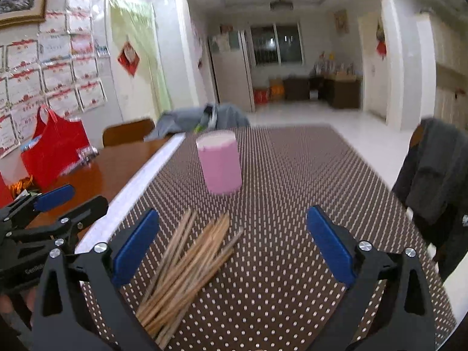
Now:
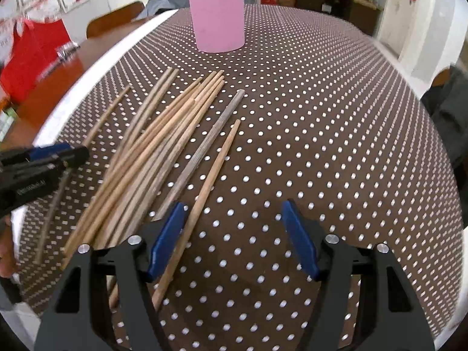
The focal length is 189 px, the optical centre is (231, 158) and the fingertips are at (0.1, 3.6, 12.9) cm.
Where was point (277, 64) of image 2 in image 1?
[270, 201]
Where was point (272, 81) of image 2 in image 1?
[266, 217]
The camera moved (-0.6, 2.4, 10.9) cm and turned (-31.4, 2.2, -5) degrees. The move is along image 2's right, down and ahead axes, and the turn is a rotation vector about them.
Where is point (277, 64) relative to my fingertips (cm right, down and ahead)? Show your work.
Same point in image 1: (270, 201)
Lens distortion: too large to triangulate
Estimated depth ≈ 23.9 cm
Right of the camera ≈ 6.6 cm
Down from the camera ≈ -13.3 cm
From the fingertips = (right, down, depth) − fingertips = (6.6, -13.3, 23.9) − (0.1, 3.6, 12.9) = (6.5, -16.9, 11.0) cm
Would the fingertips close on that exact spot? no
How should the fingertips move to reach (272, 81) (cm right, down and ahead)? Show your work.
Same point in image 1: (266, 217)
Lens distortion: too large to triangulate
Estimated depth ≈ 21.4 cm
Right of the camera ≈ 5.0 cm
Down from the camera ≈ -9.4 cm
From the fingertips = (right, down, depth) − fingertips = (5.0, -9.4, 21.4) − (0.1, 3.6, 12.9) = (4.9, -13.0, 8.5) cm
Would the fingertips close on that exact spot? no
